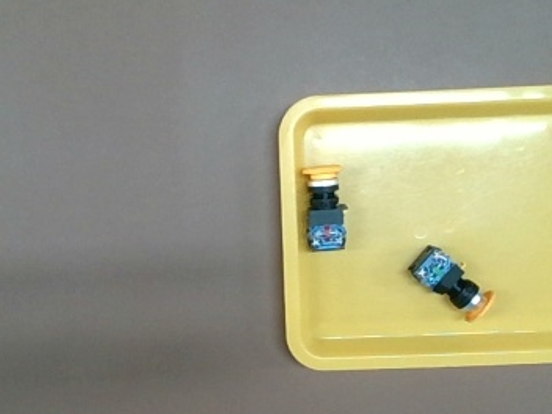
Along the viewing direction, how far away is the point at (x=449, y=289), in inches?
about 23.1 inches
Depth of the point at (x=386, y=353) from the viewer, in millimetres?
about 596 millimetres
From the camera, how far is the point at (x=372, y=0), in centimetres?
about 59.4 centimetres
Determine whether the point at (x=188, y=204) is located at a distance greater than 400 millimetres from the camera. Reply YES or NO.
YES
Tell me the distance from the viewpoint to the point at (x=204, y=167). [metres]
about 0.605 metres
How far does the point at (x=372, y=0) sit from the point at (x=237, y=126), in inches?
about 6.8 inches
